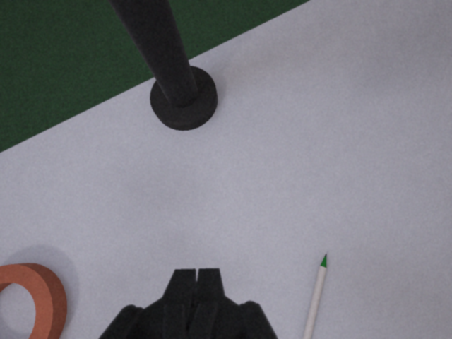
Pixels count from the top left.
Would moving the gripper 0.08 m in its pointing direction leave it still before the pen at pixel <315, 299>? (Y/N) Y.
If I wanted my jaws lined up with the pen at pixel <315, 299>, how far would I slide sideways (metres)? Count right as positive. +0.114
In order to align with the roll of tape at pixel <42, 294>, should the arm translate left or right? left
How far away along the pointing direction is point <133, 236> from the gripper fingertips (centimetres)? 20.1
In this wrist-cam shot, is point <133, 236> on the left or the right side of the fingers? left
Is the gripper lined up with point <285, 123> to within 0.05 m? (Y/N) N.
